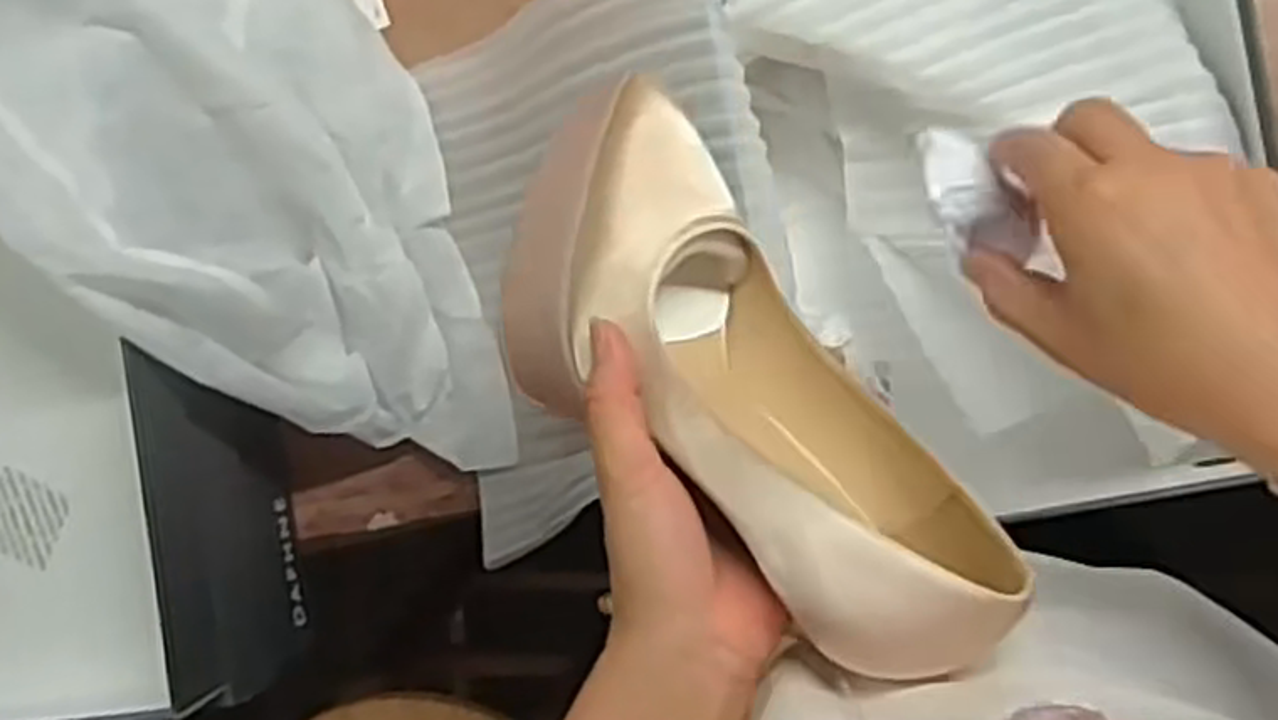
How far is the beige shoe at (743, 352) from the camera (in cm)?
44.3
